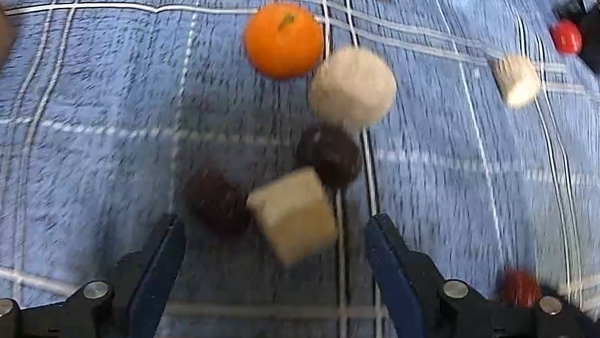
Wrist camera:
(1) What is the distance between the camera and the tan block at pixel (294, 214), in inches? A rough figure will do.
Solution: 4 in.
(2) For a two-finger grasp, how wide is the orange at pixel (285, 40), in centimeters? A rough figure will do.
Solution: 4 cm.
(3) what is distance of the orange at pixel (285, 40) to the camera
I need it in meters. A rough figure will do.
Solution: 0.14 m.
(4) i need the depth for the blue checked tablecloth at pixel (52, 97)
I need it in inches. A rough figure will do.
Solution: 5 in.
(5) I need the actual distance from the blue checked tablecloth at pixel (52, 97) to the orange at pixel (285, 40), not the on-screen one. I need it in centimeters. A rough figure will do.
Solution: 11 cm.
